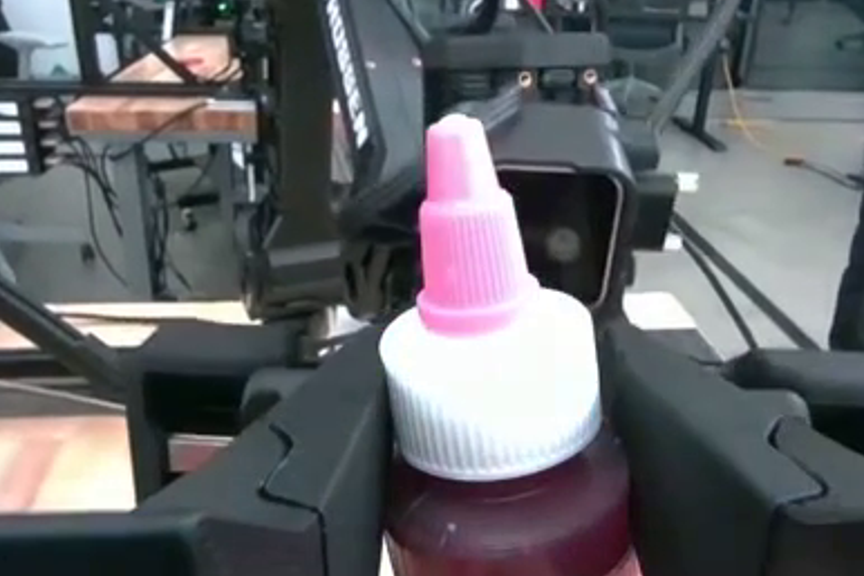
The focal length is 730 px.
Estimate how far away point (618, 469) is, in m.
0.090
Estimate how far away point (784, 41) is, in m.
4.929
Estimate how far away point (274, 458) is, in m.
0.066
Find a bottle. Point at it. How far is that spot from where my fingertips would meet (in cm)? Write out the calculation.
Where the fingertips would meet: pixel (515, 364), depth ≈ 10.9 cm
Bottle: pixel (509, 534), depth ≈ 8.2 cm
Forward = object depth - fingertip depth = 8.2 - 10.9 = -2.7 cm
Right of the fingertips ≈ -0.3 cm
Down from the fingertips ≈ 1.5 cm
Distance = √(forward² + right² + down²) = √((-2.7)² + (-0.3)² + 1.5²) = 3.1 cm
